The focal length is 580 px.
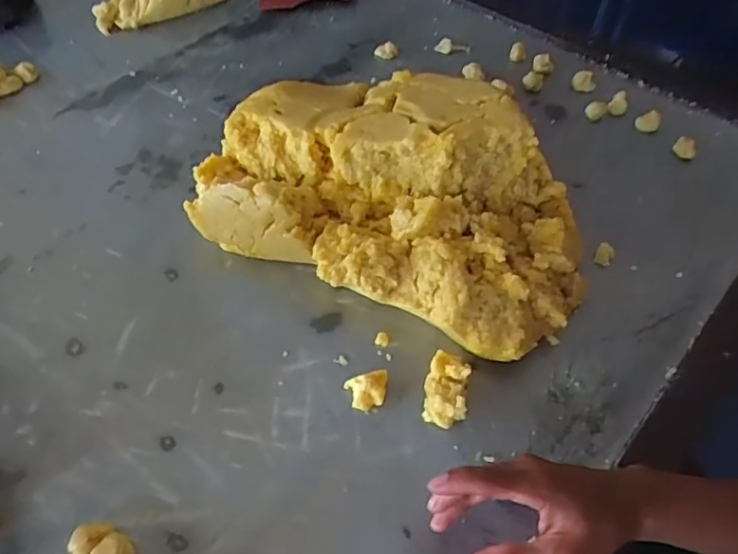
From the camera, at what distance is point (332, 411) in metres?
0.45

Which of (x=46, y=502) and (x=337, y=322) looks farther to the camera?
(x=337, y=322)

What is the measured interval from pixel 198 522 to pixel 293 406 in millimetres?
103

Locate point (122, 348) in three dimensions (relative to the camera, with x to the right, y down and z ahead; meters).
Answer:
(-0.201, 0.058, 0.474)

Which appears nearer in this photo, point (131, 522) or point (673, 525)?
point (673, 525)

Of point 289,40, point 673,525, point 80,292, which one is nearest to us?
point 673,525

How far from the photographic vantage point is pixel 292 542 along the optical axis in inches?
15.40

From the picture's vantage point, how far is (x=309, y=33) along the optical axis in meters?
0.73

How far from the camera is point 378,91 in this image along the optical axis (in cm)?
54.1

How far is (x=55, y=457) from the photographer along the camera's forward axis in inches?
16.73

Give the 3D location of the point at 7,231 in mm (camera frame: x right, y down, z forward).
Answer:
(-340, -42, 546)

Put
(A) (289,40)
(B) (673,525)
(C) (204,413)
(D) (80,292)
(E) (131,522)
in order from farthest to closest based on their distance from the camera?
(A) (289,40)
(D) (80,292)
(C) (204,413)
(E) (131,522)
(B) (673,525)

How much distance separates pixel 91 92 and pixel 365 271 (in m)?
0.43

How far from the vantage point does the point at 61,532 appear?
0.40m

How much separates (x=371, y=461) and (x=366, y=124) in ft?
0.89

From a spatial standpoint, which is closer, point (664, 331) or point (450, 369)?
point (450, 369)

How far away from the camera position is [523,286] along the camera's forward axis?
447 millimetres

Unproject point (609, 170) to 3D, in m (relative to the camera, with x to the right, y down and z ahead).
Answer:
(0.251, -0.111, 0.606)

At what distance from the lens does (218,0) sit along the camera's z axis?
2.599ft

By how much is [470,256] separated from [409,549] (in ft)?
0.73

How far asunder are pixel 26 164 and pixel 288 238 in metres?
0.31

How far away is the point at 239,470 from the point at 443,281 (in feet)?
0.68

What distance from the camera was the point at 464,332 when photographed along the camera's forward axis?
1.457 ft
